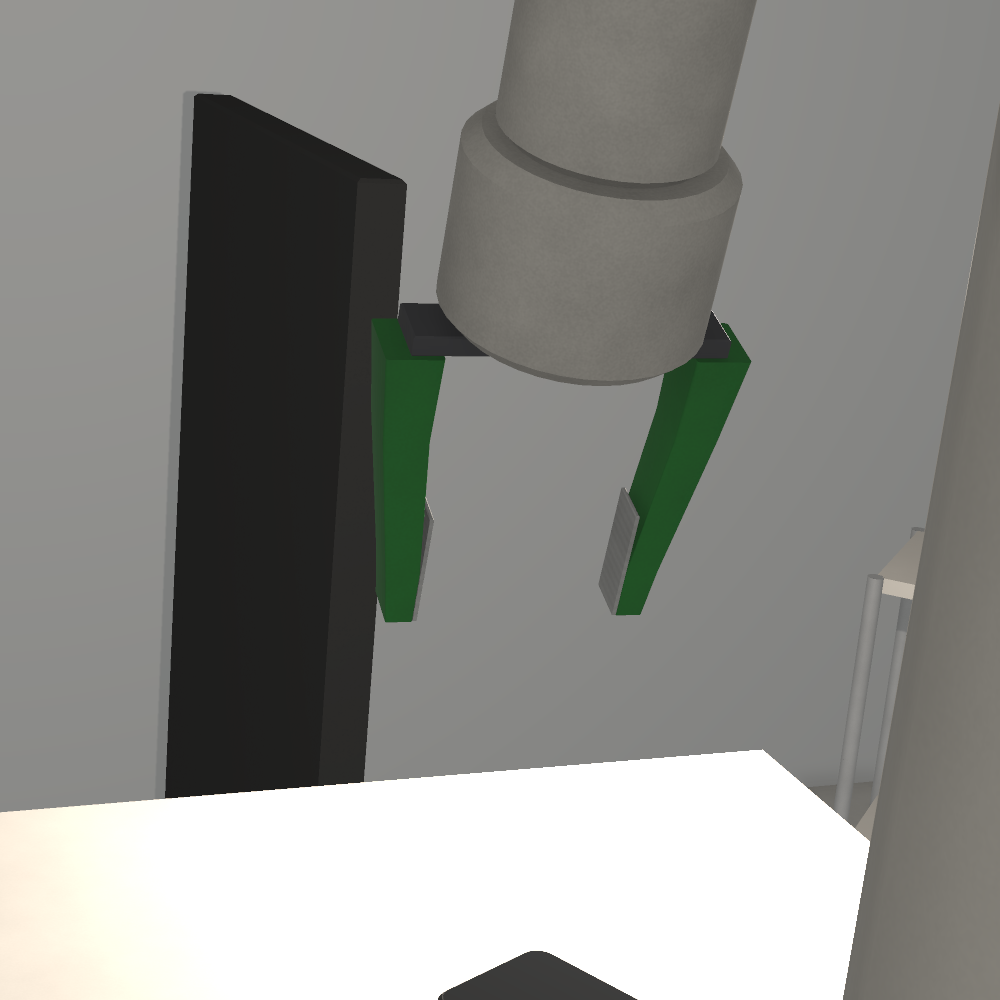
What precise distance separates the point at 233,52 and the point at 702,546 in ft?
3.504

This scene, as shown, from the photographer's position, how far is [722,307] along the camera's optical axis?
9.981 ft

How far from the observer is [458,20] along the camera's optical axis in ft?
9.056

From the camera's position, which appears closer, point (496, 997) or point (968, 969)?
point (968, 969)

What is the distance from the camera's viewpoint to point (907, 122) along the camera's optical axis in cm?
306.1

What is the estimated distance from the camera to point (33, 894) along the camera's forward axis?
0.894 m

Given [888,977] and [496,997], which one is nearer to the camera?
[888,977]

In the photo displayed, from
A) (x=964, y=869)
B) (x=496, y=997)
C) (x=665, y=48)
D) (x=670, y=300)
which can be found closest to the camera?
(x=964, y=869)

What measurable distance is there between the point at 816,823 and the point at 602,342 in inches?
23.40

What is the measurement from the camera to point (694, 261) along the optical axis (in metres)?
0.492

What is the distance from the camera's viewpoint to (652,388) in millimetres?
3041

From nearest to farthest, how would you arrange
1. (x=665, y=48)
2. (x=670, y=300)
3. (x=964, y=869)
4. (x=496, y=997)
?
(x=964, y=869) → (x=665, y=48) → (x=670, y=300) → (x=496, y=997)

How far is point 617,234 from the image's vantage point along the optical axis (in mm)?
478

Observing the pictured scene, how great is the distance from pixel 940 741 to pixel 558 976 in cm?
69.7

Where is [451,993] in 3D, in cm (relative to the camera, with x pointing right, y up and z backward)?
(-2.0, -20.4, -82.8)

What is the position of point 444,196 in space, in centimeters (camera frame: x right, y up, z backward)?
(-7.8, 42.8, -282.9)

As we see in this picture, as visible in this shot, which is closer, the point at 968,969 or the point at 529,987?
the point at 968,969

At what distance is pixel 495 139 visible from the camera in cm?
49.3

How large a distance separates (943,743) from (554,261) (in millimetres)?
319

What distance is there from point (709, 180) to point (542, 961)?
18.11 inches

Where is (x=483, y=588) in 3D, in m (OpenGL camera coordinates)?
(-0.025, -0.134, -3.039)

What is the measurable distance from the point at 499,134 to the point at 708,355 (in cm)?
8.8

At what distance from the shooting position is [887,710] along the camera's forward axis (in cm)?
196.6
